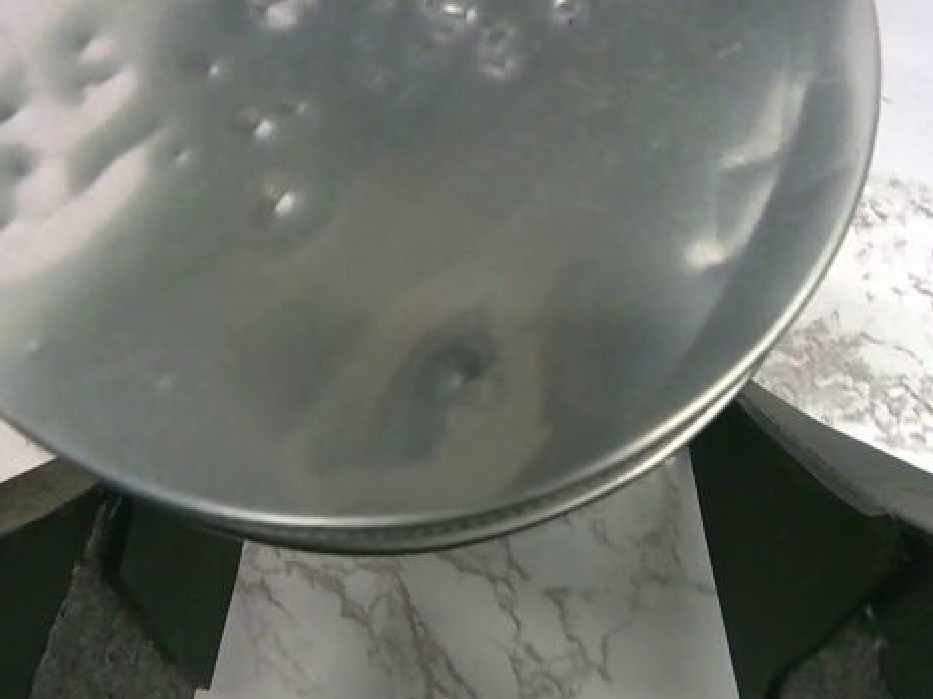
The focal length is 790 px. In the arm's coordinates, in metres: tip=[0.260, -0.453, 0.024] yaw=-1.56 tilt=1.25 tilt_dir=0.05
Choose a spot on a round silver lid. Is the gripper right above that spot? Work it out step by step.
Round silver lid: pixel (356, 142)
Spot straight below the gripper: (476, 382)
Gap right in the image ≈ 0.004 m
Gap up in the image ≈ -0.004 m
Image right, in the arm's axes = (cos(yaw), sin(yaw)) = (cos(-1.56), sin(-1.56)) = (0.011, -1.000)
Image up, in the arm's axes = (-sin(yaw), cos(yaw)) = (1.000, 0.011)
Move = gap right × image right + gap up × image up = 0.004 × (0.011, -1.000) + (-0.004) × (1.000, 0.011) = (-0.004, -0.004) m
Goal = tip + move = (0.260, -0.453) + (-0.004, -0.004) = (0.256, -0.457) m
Length of the move = √((-0.004)² + (-0.004)²) = 0.006 m
Lined up (within 0.02 m)? 0.006 < 0.02, so yes
